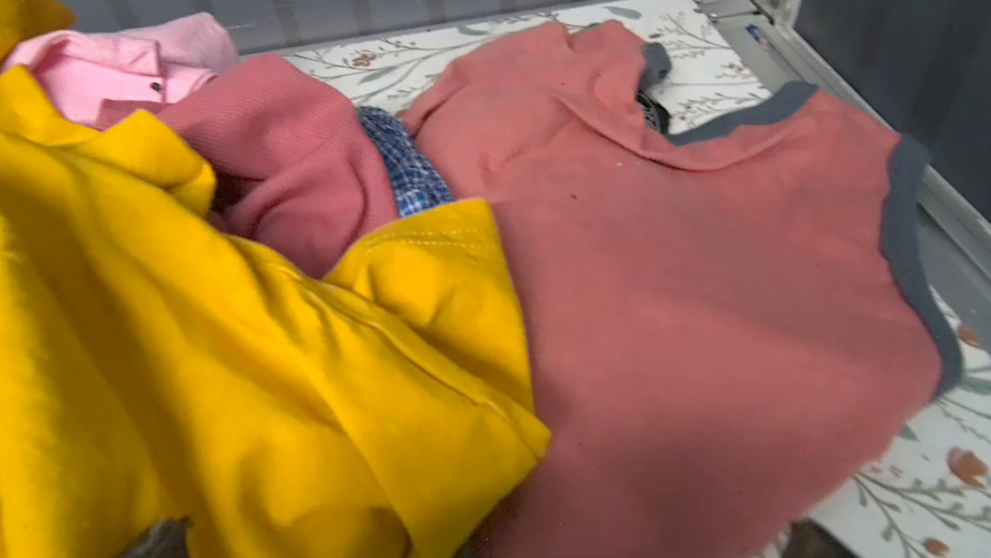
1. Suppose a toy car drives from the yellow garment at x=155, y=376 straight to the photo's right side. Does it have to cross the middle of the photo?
Yes.
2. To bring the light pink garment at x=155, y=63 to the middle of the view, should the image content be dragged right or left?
Right.
